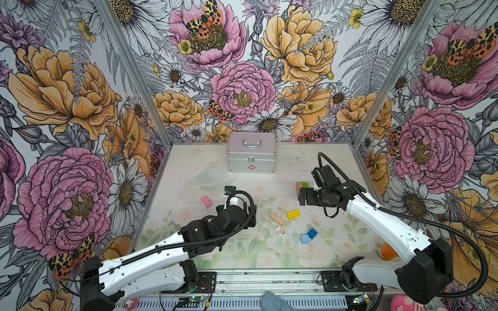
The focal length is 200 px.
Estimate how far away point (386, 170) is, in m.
1.009
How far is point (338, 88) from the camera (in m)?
0.999
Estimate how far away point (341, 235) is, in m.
0.884
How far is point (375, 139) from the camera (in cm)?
109.5
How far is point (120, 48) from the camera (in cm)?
82.0
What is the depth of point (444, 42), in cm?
69.5
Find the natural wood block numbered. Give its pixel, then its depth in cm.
(278, 219), 91.3 cm
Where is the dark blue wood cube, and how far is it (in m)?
(312, 233), 0.860 m
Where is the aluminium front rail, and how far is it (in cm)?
(304, 289), 74.8 cm
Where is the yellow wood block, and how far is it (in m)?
(295, 214), 0.936 m
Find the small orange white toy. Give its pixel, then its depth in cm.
(282, 231), 87.0 cm
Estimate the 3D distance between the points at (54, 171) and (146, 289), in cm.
42.0
